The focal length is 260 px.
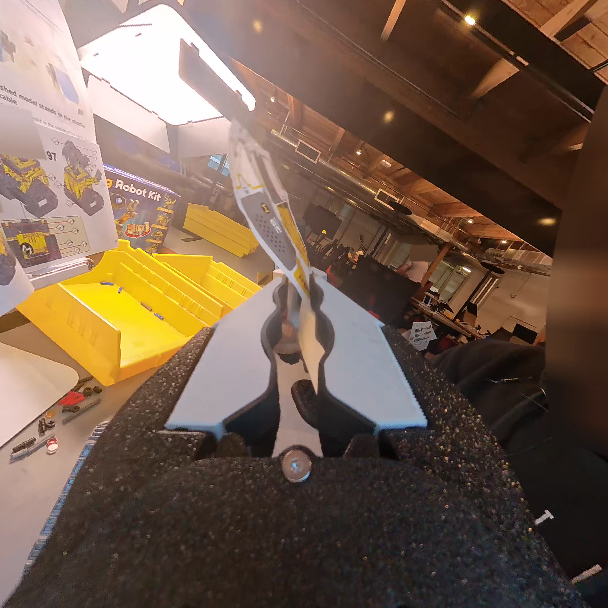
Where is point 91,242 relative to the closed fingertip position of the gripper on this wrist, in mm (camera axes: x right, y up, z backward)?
(-255, 60, -153)

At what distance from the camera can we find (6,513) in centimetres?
21.2

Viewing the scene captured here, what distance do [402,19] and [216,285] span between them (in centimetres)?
385.9

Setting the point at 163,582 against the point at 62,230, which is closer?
the point at 163,582

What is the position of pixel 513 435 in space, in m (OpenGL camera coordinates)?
(0.252, -0.158, -0.308)

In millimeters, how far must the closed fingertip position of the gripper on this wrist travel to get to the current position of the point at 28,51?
342

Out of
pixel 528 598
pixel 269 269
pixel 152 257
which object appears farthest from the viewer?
pixel 269 269

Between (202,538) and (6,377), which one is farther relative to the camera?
(6,377)

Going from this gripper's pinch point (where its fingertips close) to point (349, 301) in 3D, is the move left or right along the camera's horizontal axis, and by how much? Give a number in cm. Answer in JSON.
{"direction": "right", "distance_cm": 2.0}

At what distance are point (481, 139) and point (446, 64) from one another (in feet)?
3.38

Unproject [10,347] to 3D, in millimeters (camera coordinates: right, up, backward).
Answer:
(-381, -57, -331)

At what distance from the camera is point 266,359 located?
0.08 m

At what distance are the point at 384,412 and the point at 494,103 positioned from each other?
4683 mm

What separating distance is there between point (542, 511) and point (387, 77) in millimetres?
4386

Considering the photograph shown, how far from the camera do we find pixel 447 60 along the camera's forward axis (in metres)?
2.97

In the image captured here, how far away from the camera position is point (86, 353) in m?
0.35

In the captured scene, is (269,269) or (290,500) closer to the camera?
(290,500)

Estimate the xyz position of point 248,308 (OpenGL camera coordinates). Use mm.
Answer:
(-23, -2, -106)

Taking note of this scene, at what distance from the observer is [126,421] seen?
0.209 feet

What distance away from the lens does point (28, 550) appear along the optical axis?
0.20m

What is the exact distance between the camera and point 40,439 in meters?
0.27

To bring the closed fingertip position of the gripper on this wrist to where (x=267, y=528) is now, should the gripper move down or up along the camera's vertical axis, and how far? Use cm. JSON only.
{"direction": "down", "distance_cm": 5.3}

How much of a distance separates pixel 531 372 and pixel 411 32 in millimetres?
4096

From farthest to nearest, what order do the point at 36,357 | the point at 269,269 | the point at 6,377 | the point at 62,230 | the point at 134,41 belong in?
1. the point at 269,269
2. the point at 134,41
3. the point at 36,357
4. the point at 6,377
5. the point at 62,230

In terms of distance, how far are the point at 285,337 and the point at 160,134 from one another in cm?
65.7

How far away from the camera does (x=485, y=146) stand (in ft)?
11.36

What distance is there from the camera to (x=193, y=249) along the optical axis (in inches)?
34.96
